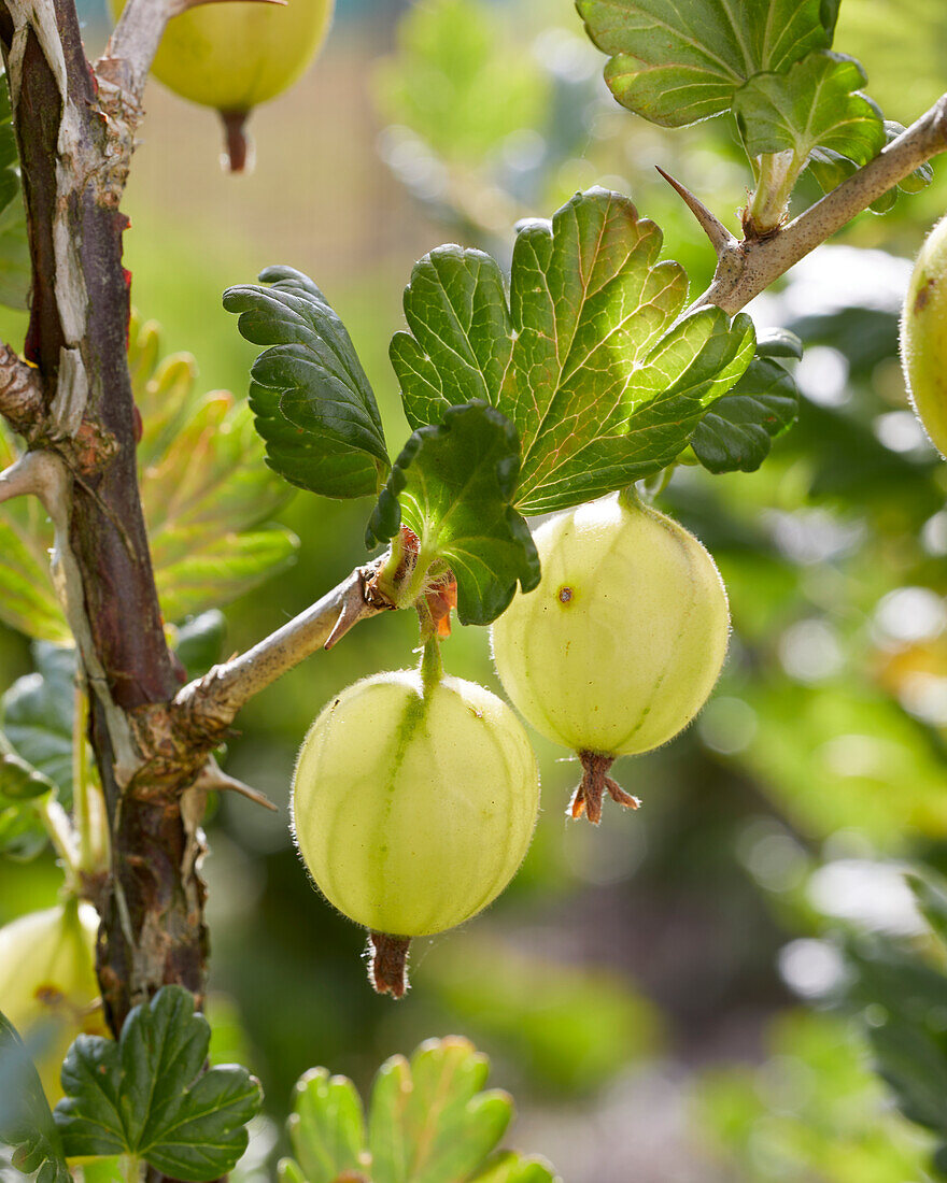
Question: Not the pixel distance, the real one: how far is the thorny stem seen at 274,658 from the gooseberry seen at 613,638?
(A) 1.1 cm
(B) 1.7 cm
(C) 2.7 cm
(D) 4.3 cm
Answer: (C) 2.7 cm

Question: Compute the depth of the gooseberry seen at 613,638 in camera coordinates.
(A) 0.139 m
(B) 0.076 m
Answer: (A) 0.139 m

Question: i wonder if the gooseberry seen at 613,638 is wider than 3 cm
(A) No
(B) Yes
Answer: (A) No

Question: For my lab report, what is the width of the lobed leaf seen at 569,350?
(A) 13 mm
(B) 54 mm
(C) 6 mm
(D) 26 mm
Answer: (D) 26 mm

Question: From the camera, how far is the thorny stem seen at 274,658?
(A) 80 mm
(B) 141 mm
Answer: (B) 141 mm

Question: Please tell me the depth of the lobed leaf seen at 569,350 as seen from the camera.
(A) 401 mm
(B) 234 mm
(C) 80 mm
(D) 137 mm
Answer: (D) 137 mm

